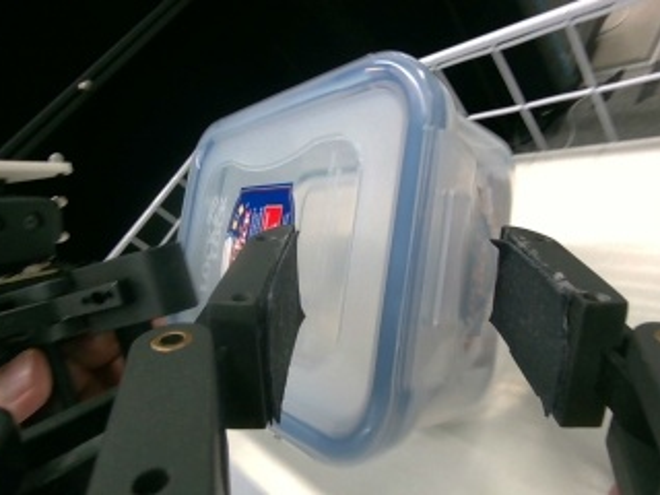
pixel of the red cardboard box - not visible
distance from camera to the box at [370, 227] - 10 cm
